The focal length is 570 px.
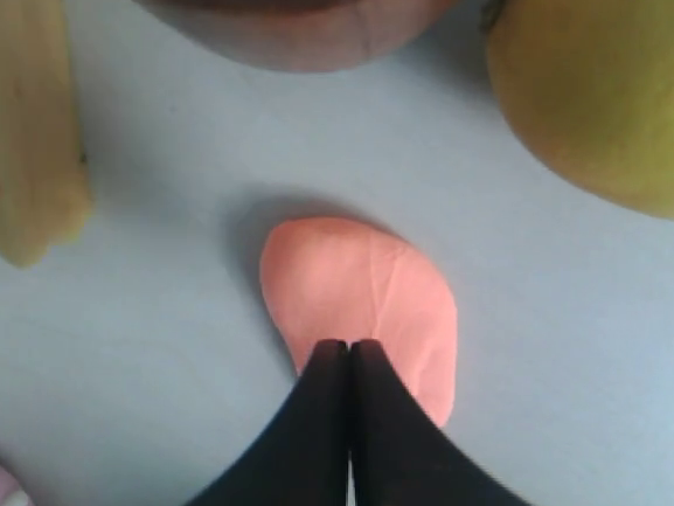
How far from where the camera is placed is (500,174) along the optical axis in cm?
14.7

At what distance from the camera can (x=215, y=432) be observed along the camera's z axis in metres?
0.168

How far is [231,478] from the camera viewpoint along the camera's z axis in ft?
0.236

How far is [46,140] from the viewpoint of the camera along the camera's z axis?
0.127 m

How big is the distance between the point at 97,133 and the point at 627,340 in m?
0.150

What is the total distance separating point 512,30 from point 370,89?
4.3 centimetres

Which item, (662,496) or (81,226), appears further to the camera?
(662,496)

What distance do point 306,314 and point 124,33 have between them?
0.081 m

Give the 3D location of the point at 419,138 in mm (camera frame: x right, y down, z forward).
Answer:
(21, -29, 144)

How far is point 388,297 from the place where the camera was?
0.145 m

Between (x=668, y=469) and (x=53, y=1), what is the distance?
0.671 ft

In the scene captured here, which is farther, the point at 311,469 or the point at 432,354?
the point at 432,354

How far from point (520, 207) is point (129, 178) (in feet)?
0.331

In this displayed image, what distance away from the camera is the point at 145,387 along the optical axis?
164 millimetres

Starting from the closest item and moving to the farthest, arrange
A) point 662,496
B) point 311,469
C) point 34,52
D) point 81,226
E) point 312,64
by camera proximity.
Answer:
point 311,469 → point 312,64 → point 34,52 → point 81,226 → point 662,496

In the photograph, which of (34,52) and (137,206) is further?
(137,206)

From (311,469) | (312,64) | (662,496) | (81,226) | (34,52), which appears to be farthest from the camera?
(662,496)

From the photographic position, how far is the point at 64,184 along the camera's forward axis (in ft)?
0.443

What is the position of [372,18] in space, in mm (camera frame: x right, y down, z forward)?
(4, -30, 71)

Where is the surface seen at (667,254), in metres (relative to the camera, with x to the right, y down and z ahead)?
(0.088, 0.000, 0.153)

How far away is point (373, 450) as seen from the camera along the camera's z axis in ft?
0.258

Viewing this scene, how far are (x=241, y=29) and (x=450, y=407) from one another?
12.3 centimetres

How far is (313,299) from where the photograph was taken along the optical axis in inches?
5.69
